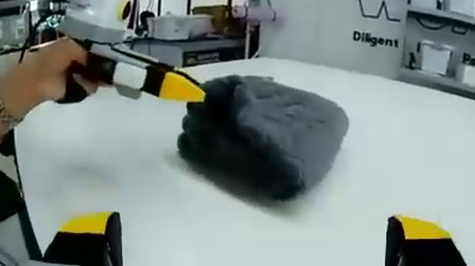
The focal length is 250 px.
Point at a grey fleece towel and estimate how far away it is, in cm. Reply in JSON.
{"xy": [261, 135], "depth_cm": 24.8}
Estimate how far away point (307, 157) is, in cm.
23.7
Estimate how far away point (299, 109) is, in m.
0.315
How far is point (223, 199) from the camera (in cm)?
24.5
